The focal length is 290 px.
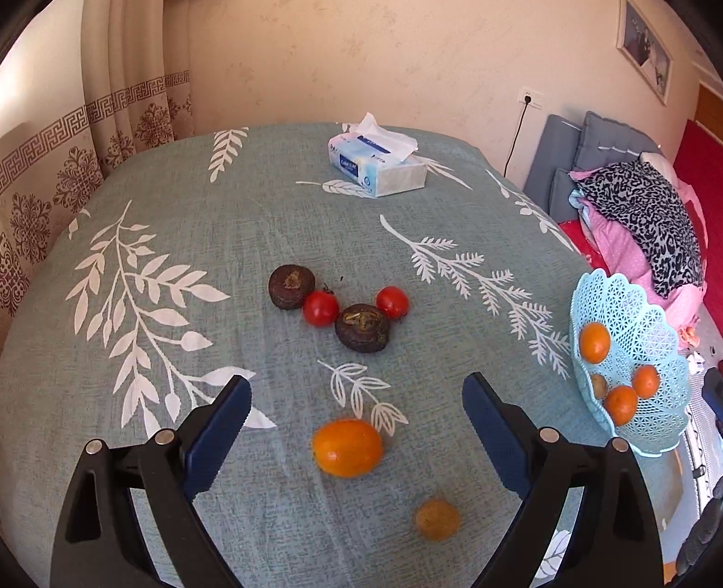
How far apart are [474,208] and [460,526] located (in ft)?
1.237

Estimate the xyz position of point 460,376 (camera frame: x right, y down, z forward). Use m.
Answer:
(0.078, 0.064, 0.208)

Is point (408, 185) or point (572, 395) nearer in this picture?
point (572, 395)

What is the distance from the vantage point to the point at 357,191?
358 millimetres

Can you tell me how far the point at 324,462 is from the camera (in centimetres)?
13.9

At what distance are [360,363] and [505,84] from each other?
1435 mm

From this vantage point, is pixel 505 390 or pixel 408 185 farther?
pixel 408 185

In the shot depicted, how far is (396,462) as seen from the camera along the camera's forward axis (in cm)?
16.1

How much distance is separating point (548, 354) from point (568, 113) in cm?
168.8

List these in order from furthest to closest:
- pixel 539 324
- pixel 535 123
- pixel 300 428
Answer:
pixel 535 123 > pixel 539 324 > pixel 300 428

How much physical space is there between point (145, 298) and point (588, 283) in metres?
0.447

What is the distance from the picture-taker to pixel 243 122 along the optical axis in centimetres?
88.3

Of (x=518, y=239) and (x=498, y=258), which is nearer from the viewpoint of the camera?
(x=498, y=258)

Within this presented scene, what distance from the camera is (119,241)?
247 mm

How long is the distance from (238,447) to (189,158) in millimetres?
448

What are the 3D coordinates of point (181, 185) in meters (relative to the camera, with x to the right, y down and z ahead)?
(-0.263, -0.161, 0.337)

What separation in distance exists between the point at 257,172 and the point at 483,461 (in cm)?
42.8

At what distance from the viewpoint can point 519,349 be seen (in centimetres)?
22.9

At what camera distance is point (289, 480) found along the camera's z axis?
14.4 centimetres

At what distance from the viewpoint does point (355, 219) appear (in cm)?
31.5

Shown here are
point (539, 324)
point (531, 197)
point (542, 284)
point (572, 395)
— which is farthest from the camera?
point (531, 197)

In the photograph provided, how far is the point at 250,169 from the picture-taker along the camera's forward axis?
1.213 ft

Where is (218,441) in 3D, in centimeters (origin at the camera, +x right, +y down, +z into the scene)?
(-4.6, 4.8, 7.5)
